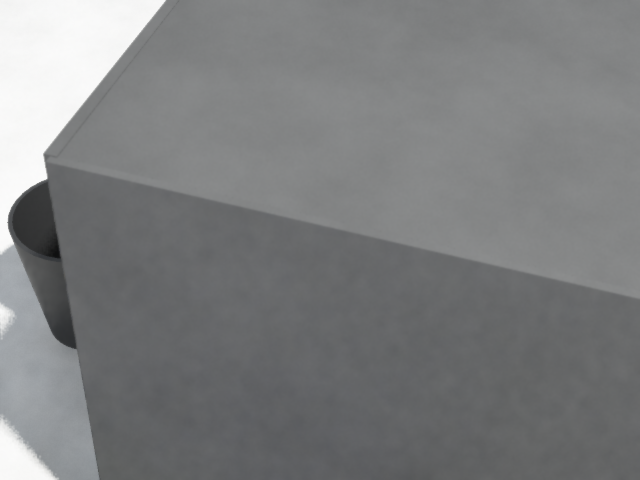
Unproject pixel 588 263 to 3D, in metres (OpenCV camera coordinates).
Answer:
(0.095, 0.008, 0.322)

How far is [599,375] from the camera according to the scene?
1.119ft

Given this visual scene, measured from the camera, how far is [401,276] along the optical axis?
0.333 metres

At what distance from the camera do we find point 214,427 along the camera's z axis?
1.412 feet

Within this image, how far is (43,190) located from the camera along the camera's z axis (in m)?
0.610

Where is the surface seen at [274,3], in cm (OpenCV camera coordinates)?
(-2.2, -11.4, 43.8)

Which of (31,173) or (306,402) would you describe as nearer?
(306,402)

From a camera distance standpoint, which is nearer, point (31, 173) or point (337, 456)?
point (337, 456)

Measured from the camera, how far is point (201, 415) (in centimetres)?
42.6

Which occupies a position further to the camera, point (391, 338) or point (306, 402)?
point (306, 402)

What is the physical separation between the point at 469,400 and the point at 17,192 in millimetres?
498

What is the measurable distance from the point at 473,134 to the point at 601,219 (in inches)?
2.53

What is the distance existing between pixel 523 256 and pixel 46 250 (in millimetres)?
405

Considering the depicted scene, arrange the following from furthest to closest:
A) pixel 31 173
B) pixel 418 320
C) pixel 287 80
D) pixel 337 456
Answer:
pixel 31 173 > pixel 337 456 > pixel 287 80 > pixel 418 320

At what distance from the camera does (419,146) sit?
1.196 ft

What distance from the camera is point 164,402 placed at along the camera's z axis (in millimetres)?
427

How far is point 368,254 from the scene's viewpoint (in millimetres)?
330

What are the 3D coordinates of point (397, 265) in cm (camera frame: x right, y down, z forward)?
(2.8, 0.9, 33.0)

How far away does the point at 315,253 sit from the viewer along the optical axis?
337mm

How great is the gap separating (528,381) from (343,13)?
196 mm

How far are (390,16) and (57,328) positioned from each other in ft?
1.075

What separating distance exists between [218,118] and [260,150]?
1.03 inches

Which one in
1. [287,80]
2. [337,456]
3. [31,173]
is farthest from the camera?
[31,173]
